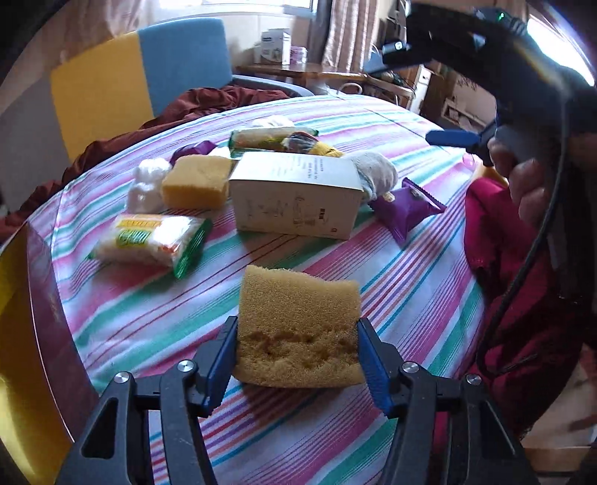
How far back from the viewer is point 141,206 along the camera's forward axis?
0.593ft

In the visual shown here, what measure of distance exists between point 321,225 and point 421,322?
0.355ft

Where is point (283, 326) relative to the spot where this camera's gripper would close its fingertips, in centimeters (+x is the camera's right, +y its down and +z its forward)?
(-0.7, -0.3, -2.3)

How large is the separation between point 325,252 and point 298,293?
72 mm

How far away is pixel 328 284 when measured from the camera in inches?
4.71

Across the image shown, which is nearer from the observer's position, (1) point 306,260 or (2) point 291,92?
(1) point 306,260

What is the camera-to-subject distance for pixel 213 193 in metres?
0.180

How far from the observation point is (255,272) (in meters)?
0.119

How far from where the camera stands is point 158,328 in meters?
0.129

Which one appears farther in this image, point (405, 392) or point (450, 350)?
point (450, 350)

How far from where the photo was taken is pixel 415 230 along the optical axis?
20.3cm

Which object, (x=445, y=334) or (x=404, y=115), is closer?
(x=445, y=334)

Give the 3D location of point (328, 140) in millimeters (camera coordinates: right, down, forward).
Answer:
(48, -187, 319)

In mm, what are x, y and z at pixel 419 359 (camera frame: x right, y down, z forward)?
(84, 67, 130)

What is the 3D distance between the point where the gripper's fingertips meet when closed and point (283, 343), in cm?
2.7

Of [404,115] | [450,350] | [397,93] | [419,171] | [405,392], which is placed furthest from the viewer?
[397,93]

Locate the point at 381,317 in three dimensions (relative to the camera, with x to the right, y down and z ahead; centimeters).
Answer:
(5.9, 3.9, 14.8)

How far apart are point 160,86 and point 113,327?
903mm

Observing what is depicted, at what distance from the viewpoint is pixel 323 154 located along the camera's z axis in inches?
8.48

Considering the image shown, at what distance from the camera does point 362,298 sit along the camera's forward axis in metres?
0.156

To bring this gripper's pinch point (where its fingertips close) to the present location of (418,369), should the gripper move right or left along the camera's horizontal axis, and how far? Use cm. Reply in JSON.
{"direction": "right", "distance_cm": 4.6}

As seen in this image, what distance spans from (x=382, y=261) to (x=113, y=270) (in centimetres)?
23.0

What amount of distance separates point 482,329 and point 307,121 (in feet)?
1.349

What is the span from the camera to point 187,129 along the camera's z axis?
328 mm

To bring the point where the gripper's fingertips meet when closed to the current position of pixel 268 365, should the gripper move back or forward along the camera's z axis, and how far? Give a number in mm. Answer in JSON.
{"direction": "back", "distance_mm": 29}

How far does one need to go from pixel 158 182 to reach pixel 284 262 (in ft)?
0.511

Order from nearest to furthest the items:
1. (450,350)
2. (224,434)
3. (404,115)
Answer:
(224,434), (450,350), (404,115)
